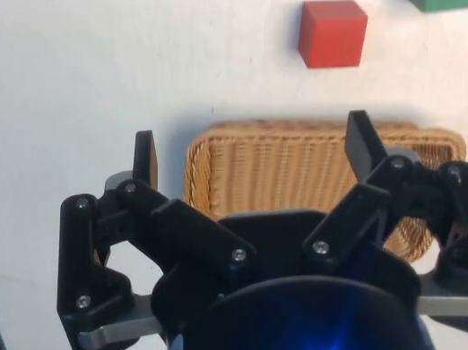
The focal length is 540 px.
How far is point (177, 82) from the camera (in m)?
0.582
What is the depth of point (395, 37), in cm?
55.8
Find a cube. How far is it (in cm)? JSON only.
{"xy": [333, 24], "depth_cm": 49.7}
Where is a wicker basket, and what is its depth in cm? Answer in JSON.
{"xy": [249, 166], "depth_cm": 63.4}
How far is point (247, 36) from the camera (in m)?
0.553
